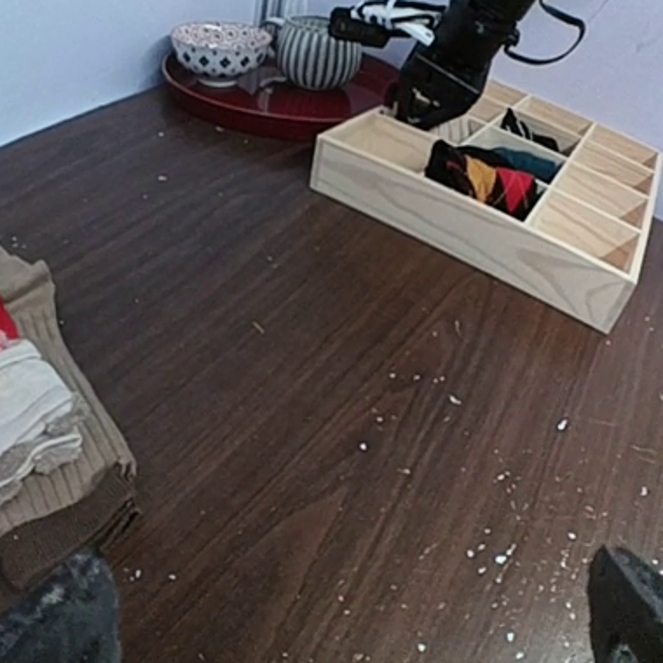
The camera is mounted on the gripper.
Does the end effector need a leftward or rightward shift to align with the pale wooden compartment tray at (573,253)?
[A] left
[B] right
B
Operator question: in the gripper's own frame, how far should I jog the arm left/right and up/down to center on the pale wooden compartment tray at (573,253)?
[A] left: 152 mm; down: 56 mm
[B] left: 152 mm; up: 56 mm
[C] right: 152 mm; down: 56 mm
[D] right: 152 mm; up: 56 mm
C
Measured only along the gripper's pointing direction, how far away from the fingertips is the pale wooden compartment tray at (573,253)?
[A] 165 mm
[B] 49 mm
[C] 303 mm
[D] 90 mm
C
